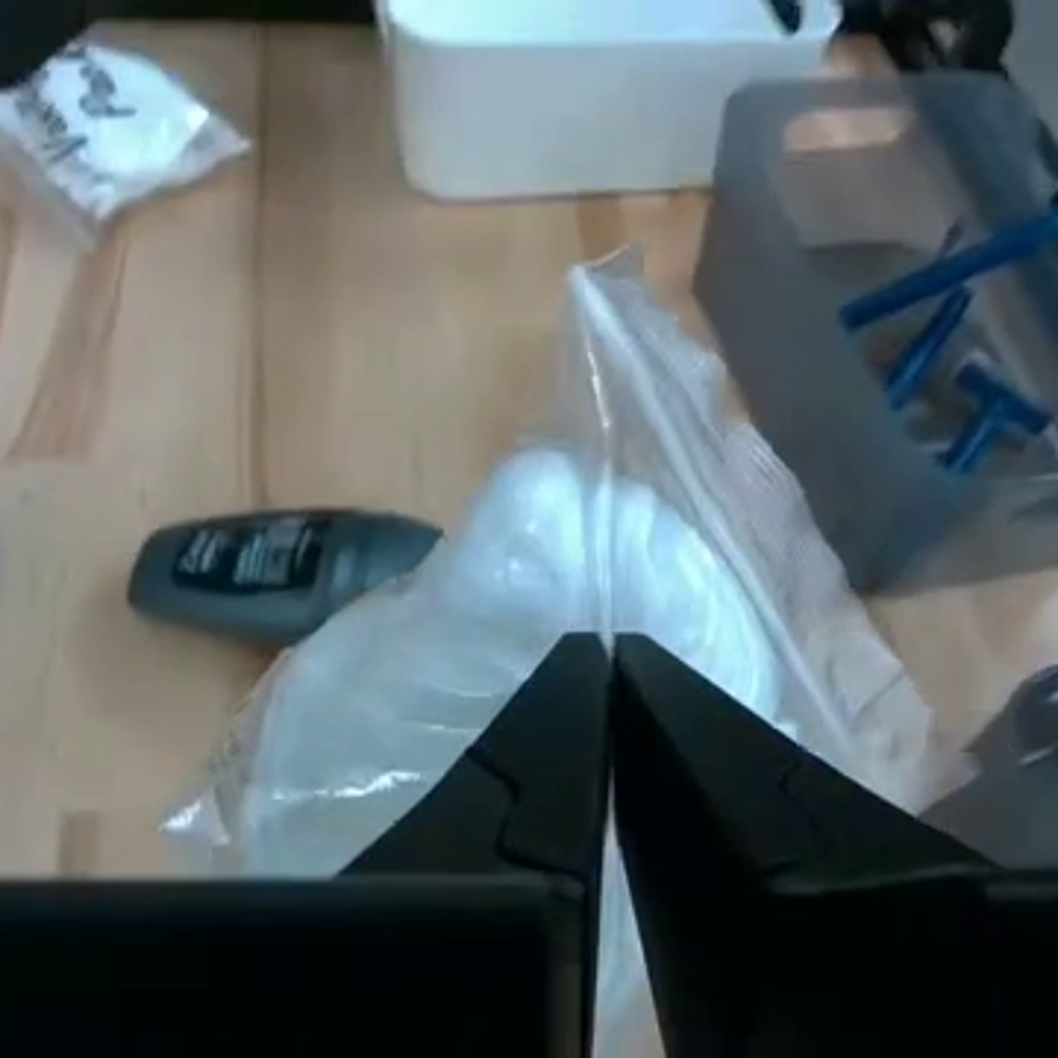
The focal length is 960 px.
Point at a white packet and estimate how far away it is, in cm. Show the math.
Location: (104, 136)
Opposite edges: (31, 196), (143, 57)
Size in the image = √((143 - 31)² + (196 - 57)²) = 179 px
True size ≈ 7.8 cm
Depth = focal length · true size / size in the image = 960 · 7.8 / 179 = 41.8 cm
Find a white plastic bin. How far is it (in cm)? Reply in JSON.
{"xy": [559, 92], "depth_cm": 39.3}
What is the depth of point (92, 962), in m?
0.033
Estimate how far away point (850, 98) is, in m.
0.378
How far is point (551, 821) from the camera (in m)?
0.065
